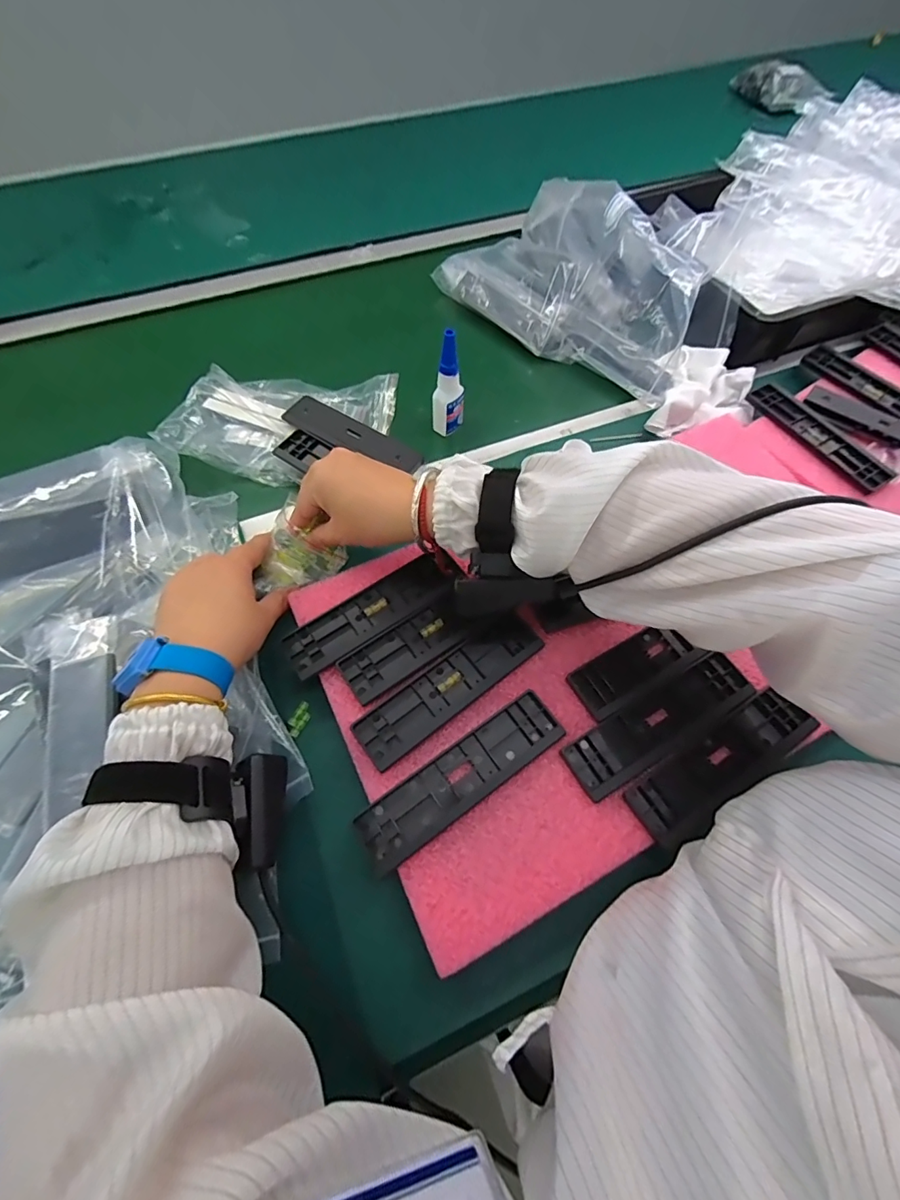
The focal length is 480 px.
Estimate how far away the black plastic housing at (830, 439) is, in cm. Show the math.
Edges: (756, 389), (883, 486)
Actual size ≈ 16.6 cm
Size in the image = √((883 − 756)² + (486 − 389)²) = 160 px
Depth = focal length × actual size ÷ size in the image = 480 × 16.6 ÷ 160 = 49.8 cm
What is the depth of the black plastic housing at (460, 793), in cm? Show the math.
Edges: (367, 849), (547, 709)
Actual size ≈ 16.2 cm
Size in the image = √((547 − 367)² + (849 − 709)²) = 228 px
Depth = focal length × actual size ÷ size in the image = 480 × 16.2 ÷ 228 = 34.1 cm
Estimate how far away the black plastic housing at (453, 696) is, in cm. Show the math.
Edges: (364, 751), (529, 627)
Actual size ≈ 16.0 cm
Size in the image = √((529 − 364)² + (751 − 627)²) = 206 px
Depth = focal length × actual size ÷ size in the image = 480 × 16.0 ÷ 206 = 37.3 cm
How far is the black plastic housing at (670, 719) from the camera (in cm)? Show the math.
Edges: (576, 778), (736, 667)
Actual size ≈ 14.7 cm
Size in the image = √((736 − 576)² + (778 − 667)²) = 195 px
Depth = focal length × actual size ÷ size in the image = 480 × 14.7 ÷ 195 = 36.2 cm
